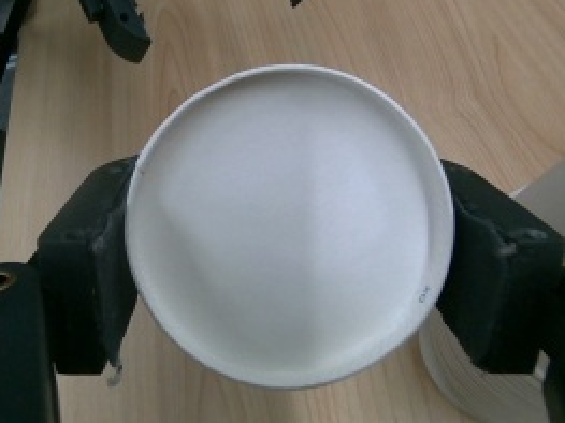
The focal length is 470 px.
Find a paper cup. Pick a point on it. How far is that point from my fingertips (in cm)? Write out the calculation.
Where the fingertips would meet: pixel (276, 200), depth ≈ 11.2 cm
Paper cup: pixel (288, 202), depth ≈ 8.4 cm
Forward = object depth - fingertip depth = 8.4 - 11.2 = -2.8 cm
Right of the fingertips ≈ 0.0 cm
Down from the fingertips ≈ -0.2 cm
Distance = √(forward² + right² + down²) = √((-2.8)² + 0.0² + (-0.2)²) = 2.8 cm
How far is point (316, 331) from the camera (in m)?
0.081
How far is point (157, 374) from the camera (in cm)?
23.9
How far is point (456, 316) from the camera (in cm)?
8.3
